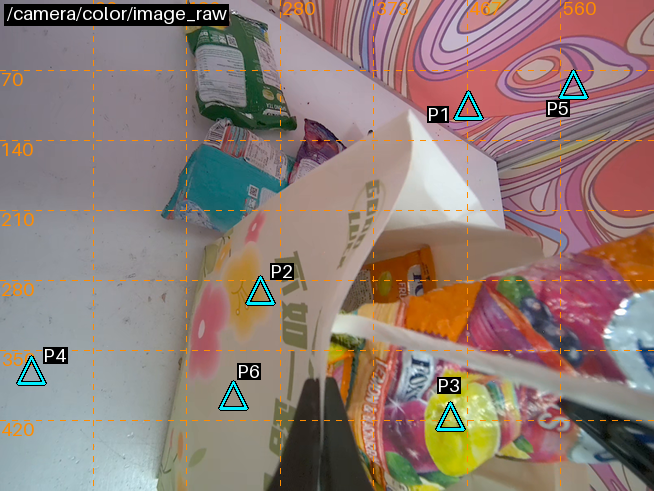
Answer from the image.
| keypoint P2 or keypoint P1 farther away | keypoint P1 |
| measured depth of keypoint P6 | 137 millimetres |
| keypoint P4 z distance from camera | 205 millimetres |
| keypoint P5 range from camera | 606 millimetres |
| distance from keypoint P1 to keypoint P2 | 720 millimetres |
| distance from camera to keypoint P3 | 121 millimetres |
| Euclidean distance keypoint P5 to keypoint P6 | 835 millimetres |
